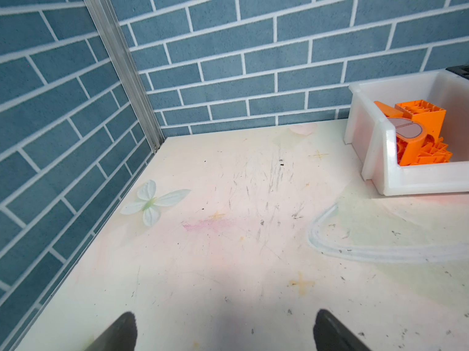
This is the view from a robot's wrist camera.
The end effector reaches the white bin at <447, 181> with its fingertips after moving 23.3 cm right, 0.4 cm up and 13.7 cm forward.
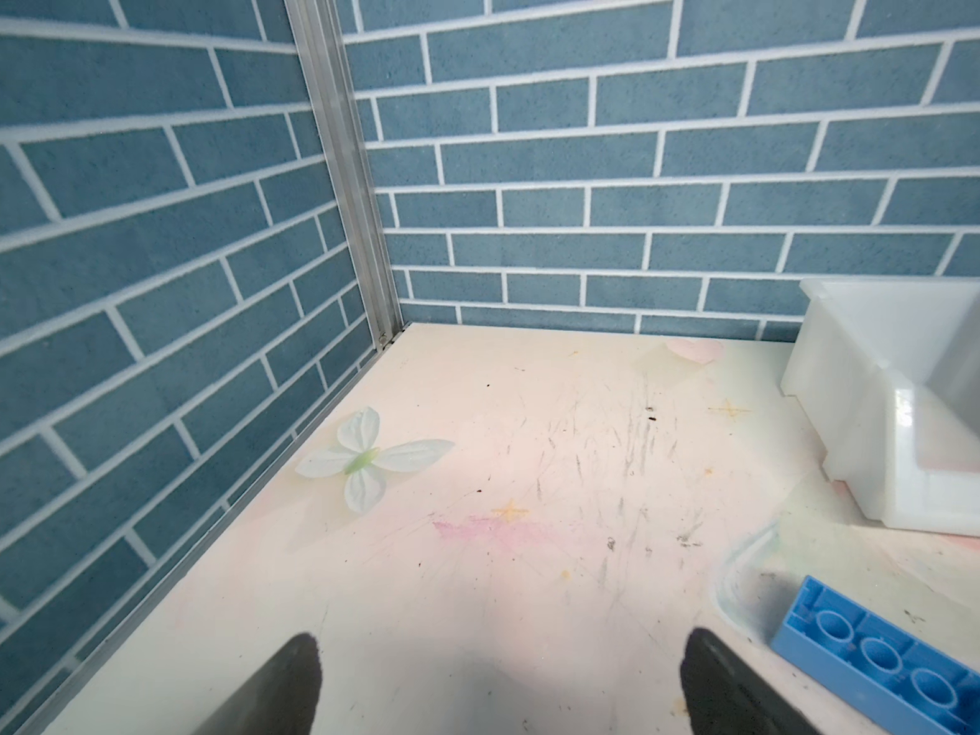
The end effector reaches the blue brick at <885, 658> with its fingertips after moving 16.4 cm right, 8.4 cm down and 4.9 cm forward.
